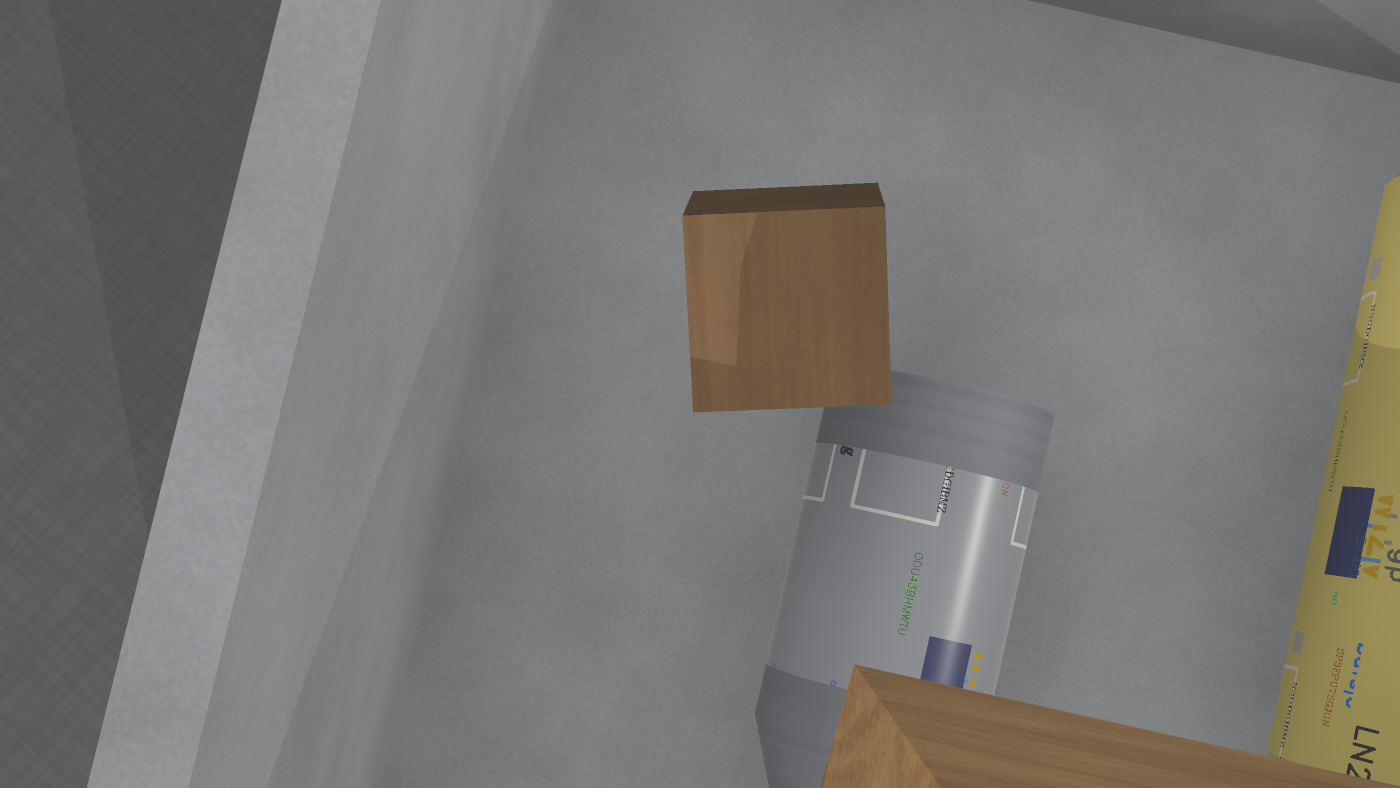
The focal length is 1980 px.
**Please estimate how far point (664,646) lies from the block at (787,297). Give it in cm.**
9.6

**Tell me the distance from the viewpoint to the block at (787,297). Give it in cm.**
32.9

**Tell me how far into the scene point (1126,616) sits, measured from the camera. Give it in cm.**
39.5

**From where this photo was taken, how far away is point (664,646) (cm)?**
39.5

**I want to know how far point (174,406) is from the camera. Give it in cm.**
40.2

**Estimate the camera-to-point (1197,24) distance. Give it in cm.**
39.4

